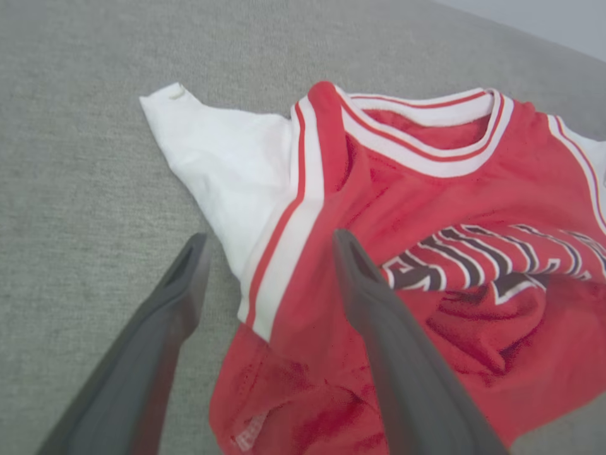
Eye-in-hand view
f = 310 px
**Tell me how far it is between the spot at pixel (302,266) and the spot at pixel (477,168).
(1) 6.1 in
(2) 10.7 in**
1

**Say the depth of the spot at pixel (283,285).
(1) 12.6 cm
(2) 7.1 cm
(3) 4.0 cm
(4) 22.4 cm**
1

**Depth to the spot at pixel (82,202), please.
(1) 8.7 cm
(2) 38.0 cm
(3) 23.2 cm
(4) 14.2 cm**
4

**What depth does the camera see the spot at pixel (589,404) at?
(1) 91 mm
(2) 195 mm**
2

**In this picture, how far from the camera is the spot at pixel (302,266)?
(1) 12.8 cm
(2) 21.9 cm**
1

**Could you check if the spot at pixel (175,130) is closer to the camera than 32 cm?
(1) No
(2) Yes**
2

